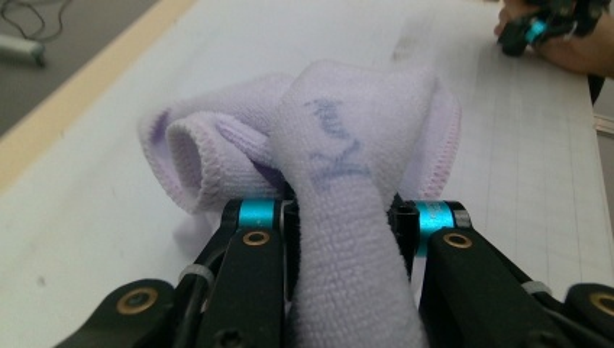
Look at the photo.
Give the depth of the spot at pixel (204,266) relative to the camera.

Approx. 70 mm

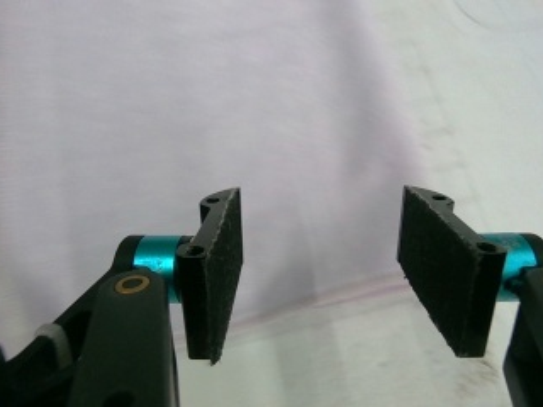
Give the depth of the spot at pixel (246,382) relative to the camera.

Approx. 158 mm

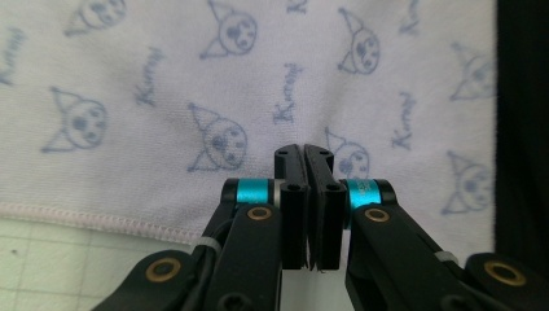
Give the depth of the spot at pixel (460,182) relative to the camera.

Approx. 143 mm

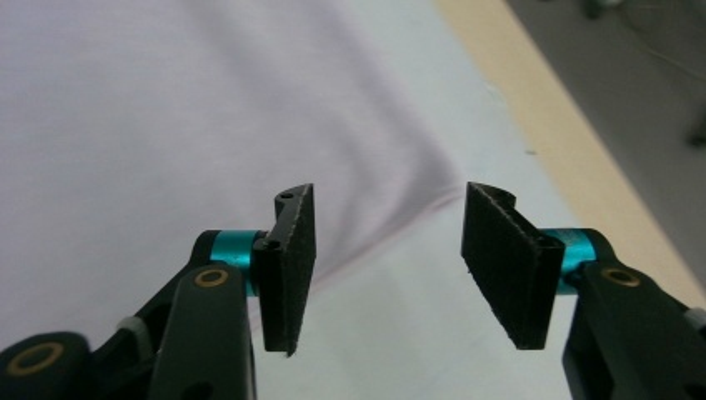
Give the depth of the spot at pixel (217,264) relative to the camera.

Approx. 73 mm

